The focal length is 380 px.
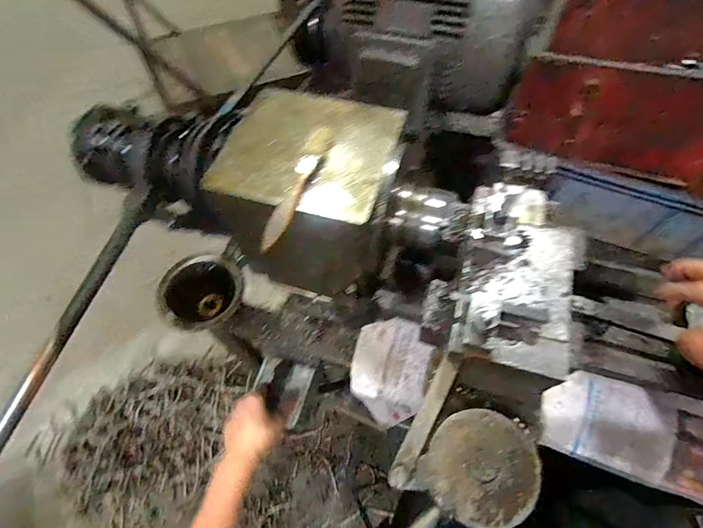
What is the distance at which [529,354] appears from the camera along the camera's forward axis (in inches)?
14.83

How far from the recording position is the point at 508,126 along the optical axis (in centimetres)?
59.1

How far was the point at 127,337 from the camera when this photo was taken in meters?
1.489

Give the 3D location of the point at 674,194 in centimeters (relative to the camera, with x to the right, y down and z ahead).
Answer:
(46.1, -9.9, 53.8)

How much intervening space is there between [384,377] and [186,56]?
85.69 inches

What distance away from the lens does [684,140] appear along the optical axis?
489mm

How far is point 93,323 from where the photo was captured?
1420 millimetres

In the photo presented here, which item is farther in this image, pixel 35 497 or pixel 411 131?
pixel 35 497

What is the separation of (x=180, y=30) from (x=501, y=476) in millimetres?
2359

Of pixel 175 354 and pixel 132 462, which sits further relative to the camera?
pixel 175 354

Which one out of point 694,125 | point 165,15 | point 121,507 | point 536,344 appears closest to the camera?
point 536,344

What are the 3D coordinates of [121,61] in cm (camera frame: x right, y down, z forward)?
(-86.4, -76.0, 141.8)

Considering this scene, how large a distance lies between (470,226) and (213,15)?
2113 mm

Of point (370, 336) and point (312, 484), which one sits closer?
point (370, 336)

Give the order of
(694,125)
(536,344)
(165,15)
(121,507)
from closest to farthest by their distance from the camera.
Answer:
(536,344), (694,125), (121,507), (165,15)

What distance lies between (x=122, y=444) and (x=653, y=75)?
1.445 metres

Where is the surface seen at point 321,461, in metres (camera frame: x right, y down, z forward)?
(-0.091, 0.597, 1.140)

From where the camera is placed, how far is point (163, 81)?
1.563 meters

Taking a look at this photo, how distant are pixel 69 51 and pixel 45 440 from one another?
130.1 centimetres

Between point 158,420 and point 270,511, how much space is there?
41.4cm

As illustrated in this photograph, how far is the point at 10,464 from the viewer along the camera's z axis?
109.4cm

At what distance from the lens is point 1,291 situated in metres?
1.250

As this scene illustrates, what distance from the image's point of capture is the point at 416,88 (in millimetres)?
564
